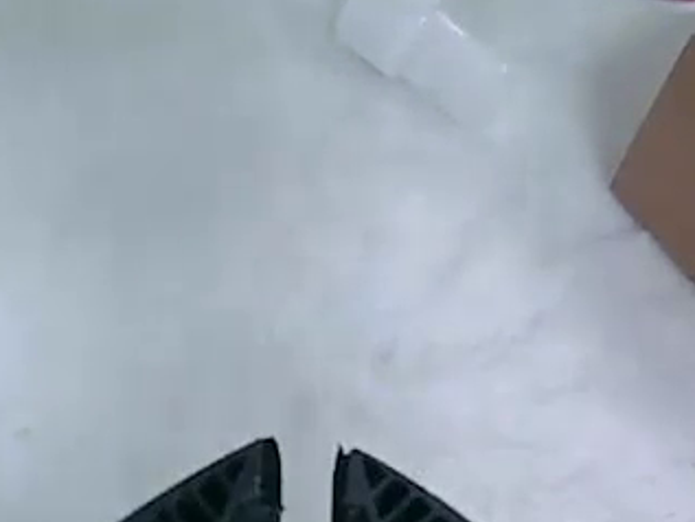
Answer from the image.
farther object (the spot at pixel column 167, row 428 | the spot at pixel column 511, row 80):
The spot at pixel column 511, row 80
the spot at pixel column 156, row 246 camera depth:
23.2 centimetres
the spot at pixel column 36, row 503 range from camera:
19.5 centimetres
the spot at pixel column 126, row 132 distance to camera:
25.0 centimetres
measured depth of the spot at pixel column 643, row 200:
23.9 centimetres
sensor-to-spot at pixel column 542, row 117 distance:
26.5 centimetres
